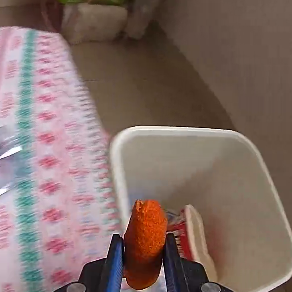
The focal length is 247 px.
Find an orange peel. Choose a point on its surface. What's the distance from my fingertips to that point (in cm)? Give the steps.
Where the fingertips would meet: pixel (143, 245), depth ≈ 13.1 cm
Orange peel: pixel (146, 243), depth ≈ 10.6 cm
Ahead = object depth − fingertip depth = 10.6 − 13.1 = -2.5 cm
Right of the fingertips ≈ 0.1 cm
Down from the fingertips ≈ -0.7 cm
Distance = √(ahead² + right² + down²) = √((-2.5)² + 0.1² + (-0.7)²) = 2.6 cm
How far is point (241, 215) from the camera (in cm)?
36.6
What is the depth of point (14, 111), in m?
0.252
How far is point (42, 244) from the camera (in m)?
0.204
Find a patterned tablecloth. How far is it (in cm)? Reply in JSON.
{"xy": [52, 141], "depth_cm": 25.6}
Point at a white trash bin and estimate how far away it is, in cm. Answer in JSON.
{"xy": [265, 180], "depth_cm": 32.3}
